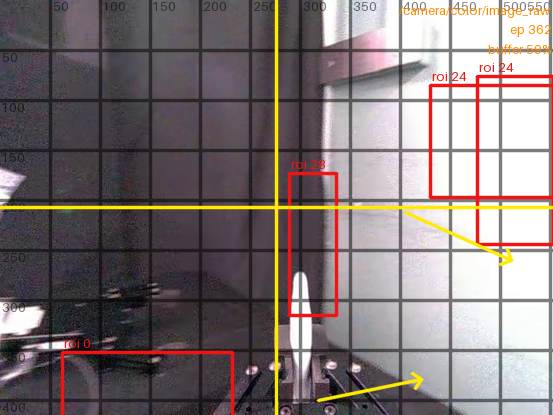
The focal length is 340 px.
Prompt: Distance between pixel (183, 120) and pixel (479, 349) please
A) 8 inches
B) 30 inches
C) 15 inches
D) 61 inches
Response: B

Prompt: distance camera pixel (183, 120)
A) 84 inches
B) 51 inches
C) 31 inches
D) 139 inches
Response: C

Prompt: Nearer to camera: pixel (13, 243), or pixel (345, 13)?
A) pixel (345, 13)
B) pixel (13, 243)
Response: B

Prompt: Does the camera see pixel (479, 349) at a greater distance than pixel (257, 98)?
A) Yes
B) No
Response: B

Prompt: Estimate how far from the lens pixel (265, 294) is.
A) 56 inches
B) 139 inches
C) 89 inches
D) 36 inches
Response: D

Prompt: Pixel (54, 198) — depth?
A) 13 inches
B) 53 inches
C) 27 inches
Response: C

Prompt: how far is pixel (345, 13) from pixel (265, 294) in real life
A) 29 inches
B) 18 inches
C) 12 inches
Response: A

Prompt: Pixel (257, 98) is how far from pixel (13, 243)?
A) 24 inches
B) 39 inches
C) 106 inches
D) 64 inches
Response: A

